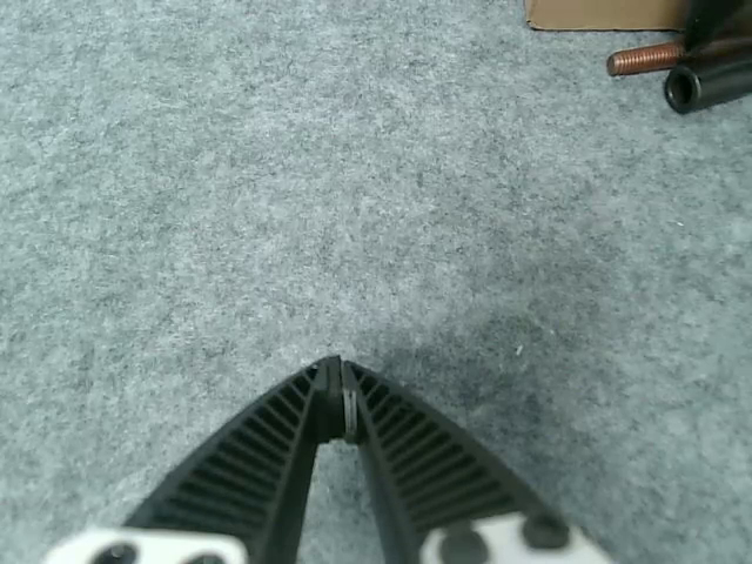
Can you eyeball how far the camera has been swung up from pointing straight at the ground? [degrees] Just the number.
25

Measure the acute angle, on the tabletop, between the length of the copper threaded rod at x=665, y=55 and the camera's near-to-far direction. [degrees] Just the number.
85

